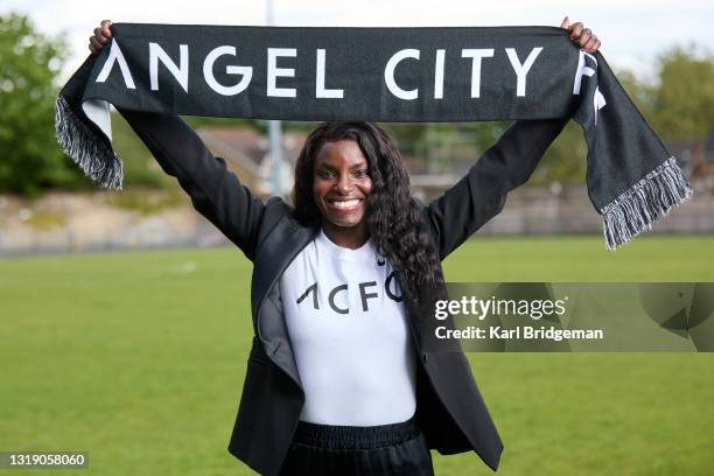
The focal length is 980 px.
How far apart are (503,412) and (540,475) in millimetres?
1646

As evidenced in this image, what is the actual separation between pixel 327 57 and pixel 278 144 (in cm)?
2888

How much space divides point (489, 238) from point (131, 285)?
20.8m

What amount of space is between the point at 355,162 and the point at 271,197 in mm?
275

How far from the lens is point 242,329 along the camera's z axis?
12.2 m

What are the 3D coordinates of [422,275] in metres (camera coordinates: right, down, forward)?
(0.18, 0.10, 2.68)

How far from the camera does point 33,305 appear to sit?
15.9 m

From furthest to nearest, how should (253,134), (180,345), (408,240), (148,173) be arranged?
(253,134) > (148,173) > (180,345) > (408,240)

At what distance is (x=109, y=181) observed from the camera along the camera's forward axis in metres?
3.13

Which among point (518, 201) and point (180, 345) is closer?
point (180, 345)

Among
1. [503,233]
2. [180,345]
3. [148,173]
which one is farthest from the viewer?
[148,173]

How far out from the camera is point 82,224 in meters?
43.2

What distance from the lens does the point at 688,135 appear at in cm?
5712

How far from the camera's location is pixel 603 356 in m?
9.55

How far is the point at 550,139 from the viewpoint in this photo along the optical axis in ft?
9.70

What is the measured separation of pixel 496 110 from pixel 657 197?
558 mm

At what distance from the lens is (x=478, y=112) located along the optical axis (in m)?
3.05

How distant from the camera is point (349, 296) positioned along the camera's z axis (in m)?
2.64

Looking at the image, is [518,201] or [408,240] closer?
[408,240]

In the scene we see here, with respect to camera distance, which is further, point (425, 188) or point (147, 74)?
point (425, 188)

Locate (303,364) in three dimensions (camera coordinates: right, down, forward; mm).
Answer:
(-143, 342, 2650)

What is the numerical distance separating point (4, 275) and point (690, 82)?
44710 mm

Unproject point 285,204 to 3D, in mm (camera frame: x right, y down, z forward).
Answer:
(-208, -97, 2854)
